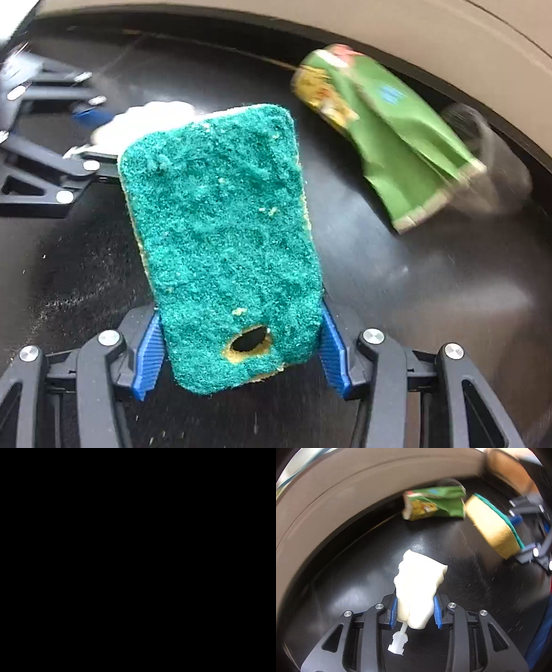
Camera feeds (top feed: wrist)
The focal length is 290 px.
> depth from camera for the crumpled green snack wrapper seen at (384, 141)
roughly 0.159 meters
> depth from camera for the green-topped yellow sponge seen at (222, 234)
roughly 0.092 meters
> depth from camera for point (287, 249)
roughly 0.097 meters
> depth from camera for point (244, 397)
roughly 0.140 meters
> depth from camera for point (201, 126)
roughly 0.086 meters
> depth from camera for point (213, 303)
roughly 0.092 meters
